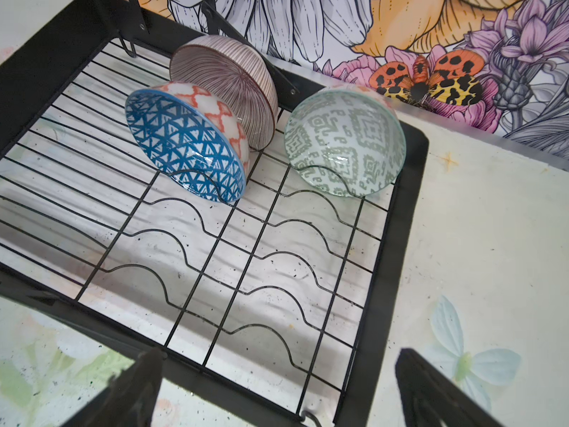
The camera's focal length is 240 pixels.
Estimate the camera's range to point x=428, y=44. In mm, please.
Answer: Depth: 317mm.
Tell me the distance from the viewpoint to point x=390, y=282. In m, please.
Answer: 0.208m, roughly.
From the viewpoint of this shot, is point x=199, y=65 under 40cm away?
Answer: Yes.
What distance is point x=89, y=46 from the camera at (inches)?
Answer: Depth: 11.5in.
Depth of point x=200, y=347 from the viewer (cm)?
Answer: Point x=200, y=347 sits about 22.4cm away.
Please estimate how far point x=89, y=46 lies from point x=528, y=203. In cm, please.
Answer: It's about 59.0cm.
